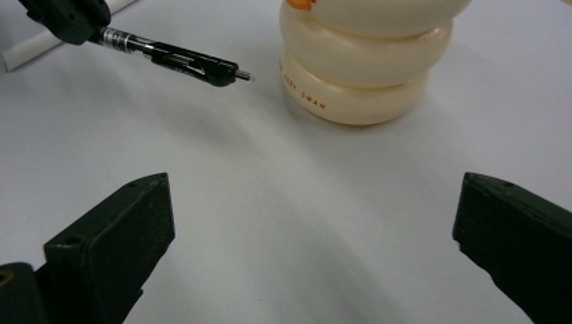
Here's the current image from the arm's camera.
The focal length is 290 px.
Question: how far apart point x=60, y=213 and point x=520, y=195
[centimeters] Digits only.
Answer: 20.2

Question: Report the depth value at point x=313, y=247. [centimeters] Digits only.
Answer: 15.2

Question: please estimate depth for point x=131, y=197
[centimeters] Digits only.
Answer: 7.4

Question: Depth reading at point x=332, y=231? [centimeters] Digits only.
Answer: 15.7

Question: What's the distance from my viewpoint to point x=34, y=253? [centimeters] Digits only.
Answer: 14.7

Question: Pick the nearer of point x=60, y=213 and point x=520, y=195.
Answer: point x=520, y=195

